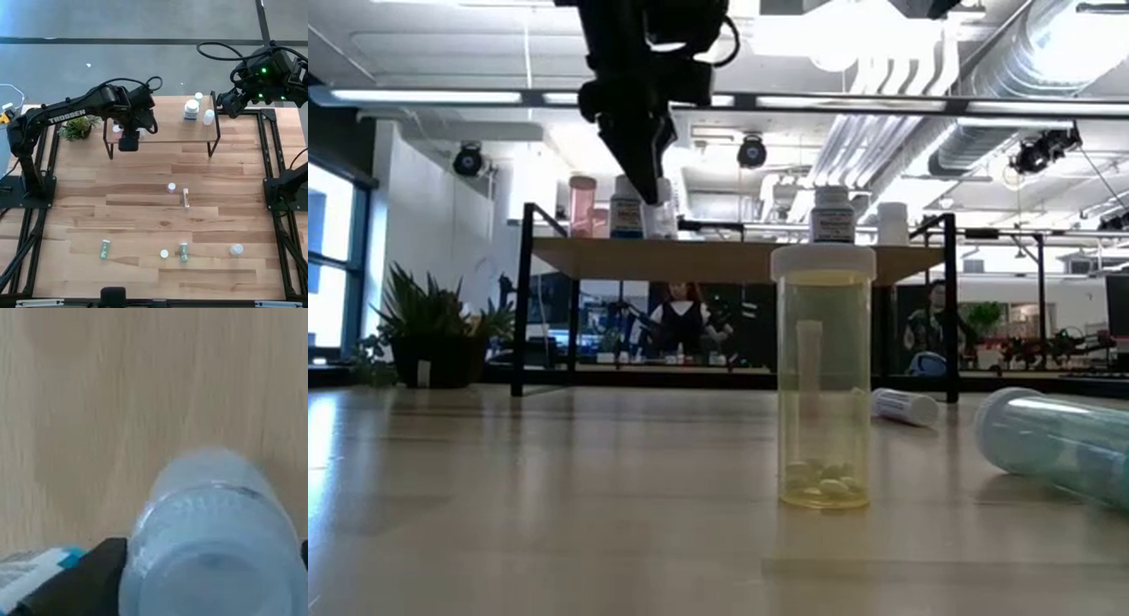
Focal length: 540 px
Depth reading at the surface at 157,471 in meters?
0.149
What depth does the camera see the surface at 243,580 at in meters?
0.087
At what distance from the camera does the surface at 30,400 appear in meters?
0.156
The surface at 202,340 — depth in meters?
0.143
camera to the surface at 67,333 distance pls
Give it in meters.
0.152
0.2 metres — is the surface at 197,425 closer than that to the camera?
yes
